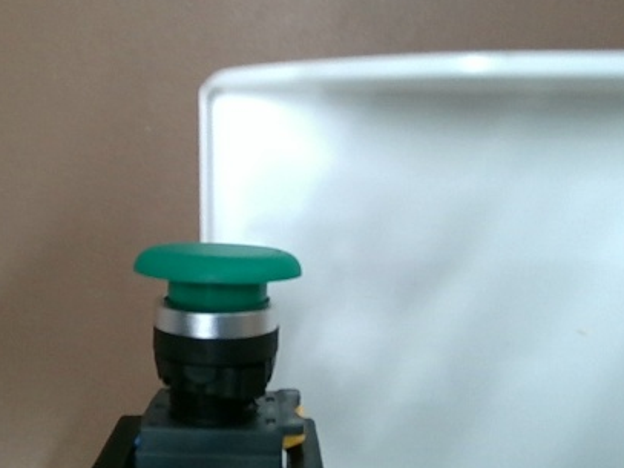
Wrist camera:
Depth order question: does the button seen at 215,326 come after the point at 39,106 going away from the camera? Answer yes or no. no
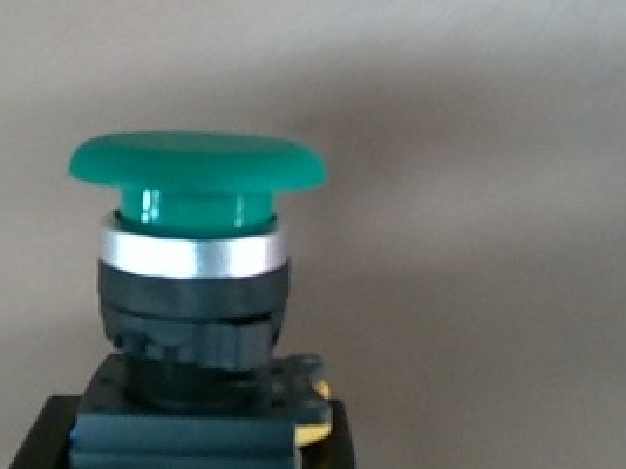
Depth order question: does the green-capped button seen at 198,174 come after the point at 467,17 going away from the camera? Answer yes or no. no
